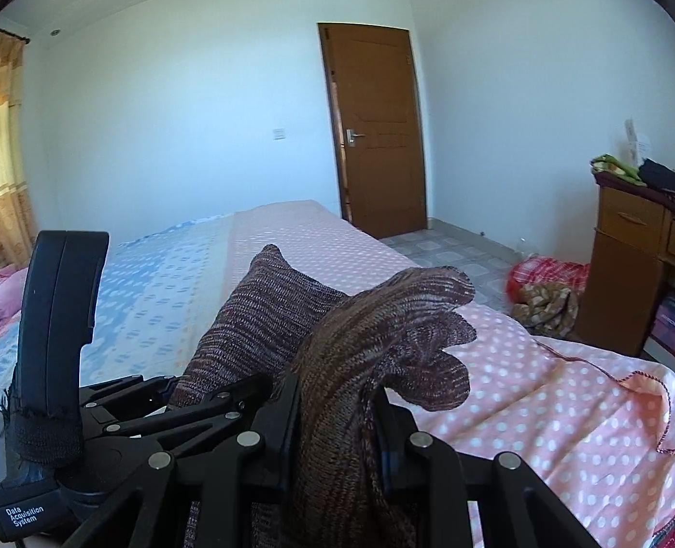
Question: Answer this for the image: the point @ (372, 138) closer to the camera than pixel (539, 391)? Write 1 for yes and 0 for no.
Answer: 0

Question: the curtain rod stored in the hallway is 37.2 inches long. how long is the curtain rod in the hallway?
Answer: 37.2 inches

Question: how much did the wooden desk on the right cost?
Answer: can't tell from a photo

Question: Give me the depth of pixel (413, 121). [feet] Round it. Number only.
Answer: 8

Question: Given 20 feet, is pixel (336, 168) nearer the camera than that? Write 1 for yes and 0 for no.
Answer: 1

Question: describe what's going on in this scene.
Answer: a black gripper is holding a dark, speckled knitted item over a bed with pink and blue patterned covers. behind it is a pale-walled bedroom with a brown door, a curtain on the left and a wooden desk on the right. some bundled fabric sits on the tiled floor by the desk.

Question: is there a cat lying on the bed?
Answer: no, there's no cat on the bed.

